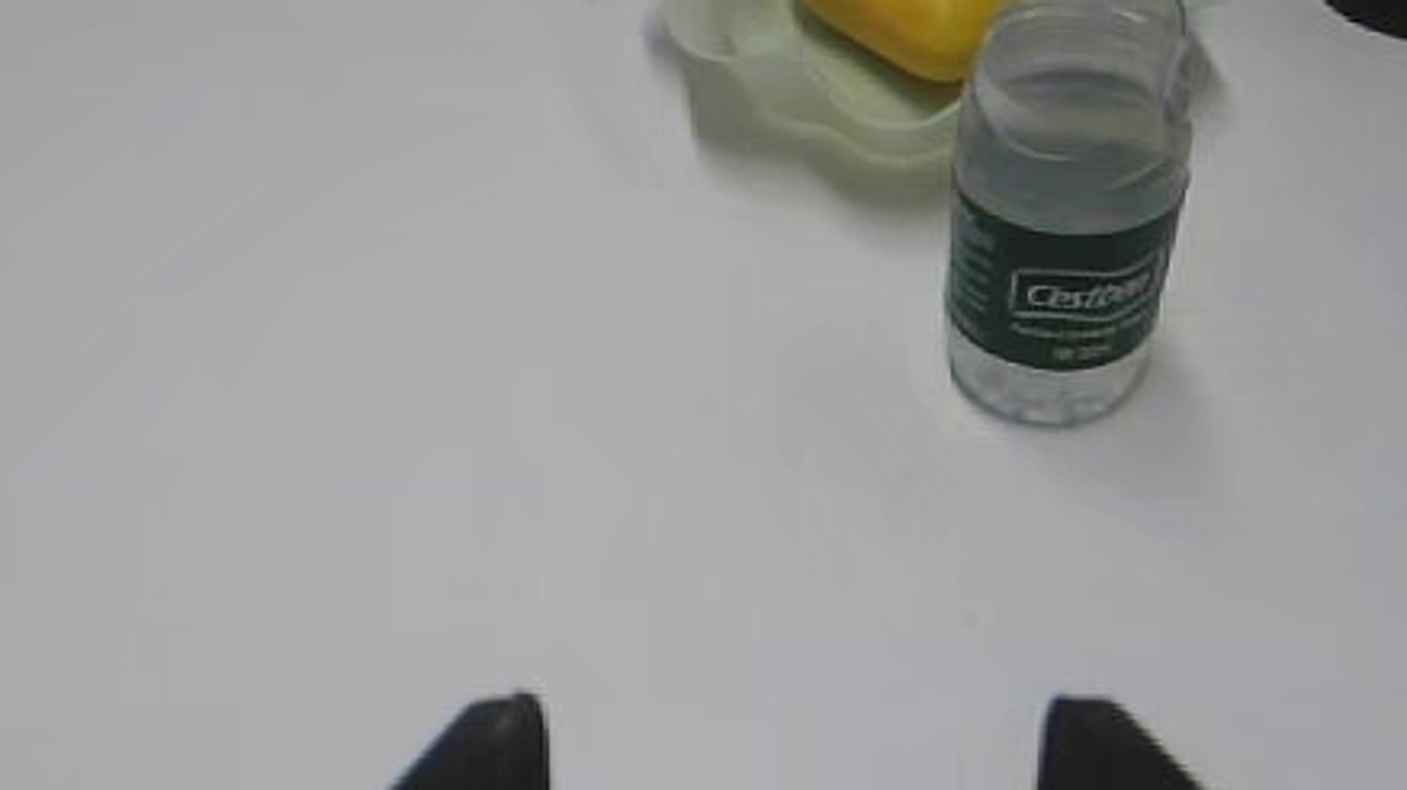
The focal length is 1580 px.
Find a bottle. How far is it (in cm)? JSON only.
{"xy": [1077, 139], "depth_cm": 39.2}
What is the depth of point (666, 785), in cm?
38.5
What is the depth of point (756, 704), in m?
0.400
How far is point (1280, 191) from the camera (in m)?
0.534
